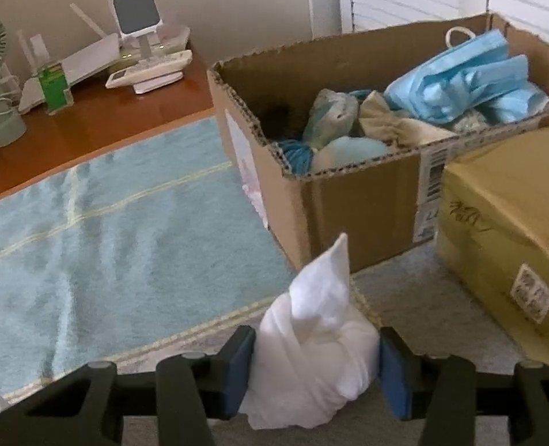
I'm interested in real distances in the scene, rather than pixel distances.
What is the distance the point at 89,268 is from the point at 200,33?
700 mm

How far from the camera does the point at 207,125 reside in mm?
340

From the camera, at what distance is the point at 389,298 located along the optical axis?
0.190 metres

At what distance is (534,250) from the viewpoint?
0.129 meters

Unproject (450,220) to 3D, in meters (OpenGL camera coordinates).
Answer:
(0.077, 0.001, -0.178)

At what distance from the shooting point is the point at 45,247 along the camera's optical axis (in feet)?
0.855

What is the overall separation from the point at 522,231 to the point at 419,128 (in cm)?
11.1

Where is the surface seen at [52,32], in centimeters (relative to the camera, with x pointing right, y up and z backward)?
(-43.5, 36.4, -69.0)

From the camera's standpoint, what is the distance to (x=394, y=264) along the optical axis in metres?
0.204

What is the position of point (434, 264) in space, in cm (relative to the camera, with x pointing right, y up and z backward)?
(7.8, -2.0, -19.8)

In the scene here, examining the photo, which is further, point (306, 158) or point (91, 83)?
point (91, 83)

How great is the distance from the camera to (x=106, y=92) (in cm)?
61.6

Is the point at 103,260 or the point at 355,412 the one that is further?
the point at 103,260

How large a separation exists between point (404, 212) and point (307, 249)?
0.152 feet

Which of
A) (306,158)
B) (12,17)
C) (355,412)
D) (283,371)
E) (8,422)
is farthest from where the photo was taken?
(12,17)

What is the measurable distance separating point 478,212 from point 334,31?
0.825 meters

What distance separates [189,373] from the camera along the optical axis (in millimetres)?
93

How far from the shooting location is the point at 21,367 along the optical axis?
191 millimetres

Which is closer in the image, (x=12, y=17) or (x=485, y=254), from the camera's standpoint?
(x=485, y=254)

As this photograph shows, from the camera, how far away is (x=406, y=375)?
0.098 m

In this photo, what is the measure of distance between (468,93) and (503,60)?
0.107 feet

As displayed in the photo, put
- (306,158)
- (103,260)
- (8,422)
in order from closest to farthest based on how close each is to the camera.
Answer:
1. (8,422)
2. (306,158)
3. (103,260)

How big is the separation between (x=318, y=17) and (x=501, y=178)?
817mm
